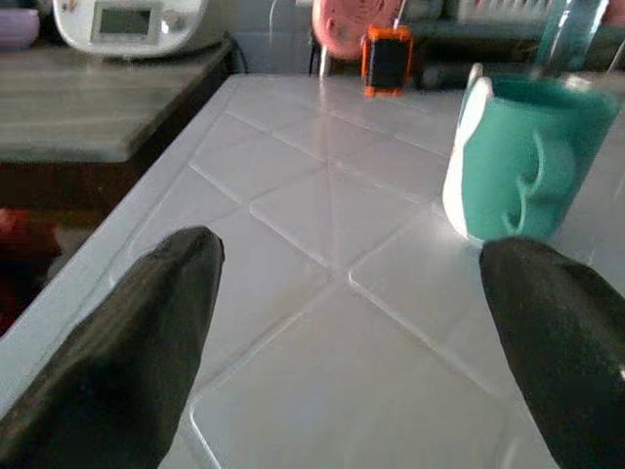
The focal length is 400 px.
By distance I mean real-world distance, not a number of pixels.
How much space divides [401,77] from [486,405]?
49.2 centimetres

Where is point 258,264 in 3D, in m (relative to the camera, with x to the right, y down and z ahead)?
(-0.031, 0.021, 0.235)

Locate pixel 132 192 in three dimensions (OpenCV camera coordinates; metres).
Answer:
(-0.141, -0.028, 0.313)

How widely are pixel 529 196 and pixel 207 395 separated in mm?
182

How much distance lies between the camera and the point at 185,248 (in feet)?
0.269

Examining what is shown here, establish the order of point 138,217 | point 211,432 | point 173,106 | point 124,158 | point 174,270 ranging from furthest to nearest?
point 173,106 > point 124,158 > point 138,217 > point 211,432 > point 174,270

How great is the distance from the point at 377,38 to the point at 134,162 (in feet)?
1.160

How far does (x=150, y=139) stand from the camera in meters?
0.455

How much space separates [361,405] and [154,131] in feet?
1.360

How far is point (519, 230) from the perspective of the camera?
21.5cm

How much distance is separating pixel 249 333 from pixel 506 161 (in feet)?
0.527

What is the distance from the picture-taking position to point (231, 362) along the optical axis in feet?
0.579

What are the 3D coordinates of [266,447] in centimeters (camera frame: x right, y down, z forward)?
(-1.6, 8.1, 14.5)

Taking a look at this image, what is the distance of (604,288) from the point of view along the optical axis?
0.071 meters

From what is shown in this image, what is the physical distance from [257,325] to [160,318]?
13.3cm

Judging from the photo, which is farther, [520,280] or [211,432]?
[211,432]

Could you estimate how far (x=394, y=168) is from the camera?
13.91 inches

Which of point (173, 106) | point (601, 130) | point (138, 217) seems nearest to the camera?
point (601, 130)

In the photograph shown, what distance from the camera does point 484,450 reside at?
146 millimetres

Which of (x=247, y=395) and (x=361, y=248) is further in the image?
(x=361, y=248)

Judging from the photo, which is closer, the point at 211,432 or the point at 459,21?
the point at 211,432

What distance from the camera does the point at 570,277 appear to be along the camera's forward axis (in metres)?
0.074

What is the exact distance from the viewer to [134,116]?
0.469m
